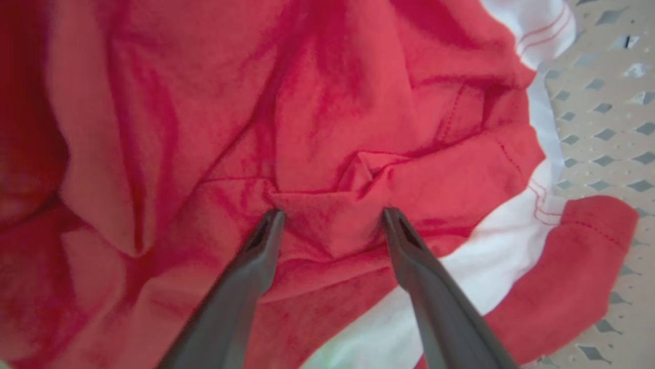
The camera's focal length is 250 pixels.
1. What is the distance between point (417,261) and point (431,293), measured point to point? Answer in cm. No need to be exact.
1 centimeter
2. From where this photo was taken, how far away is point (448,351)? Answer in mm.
57 millimeters
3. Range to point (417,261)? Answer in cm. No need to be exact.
8 centimeters
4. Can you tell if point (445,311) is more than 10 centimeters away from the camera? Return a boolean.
False
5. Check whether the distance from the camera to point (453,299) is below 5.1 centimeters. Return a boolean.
False
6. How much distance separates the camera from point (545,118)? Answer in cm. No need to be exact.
13 centimeters
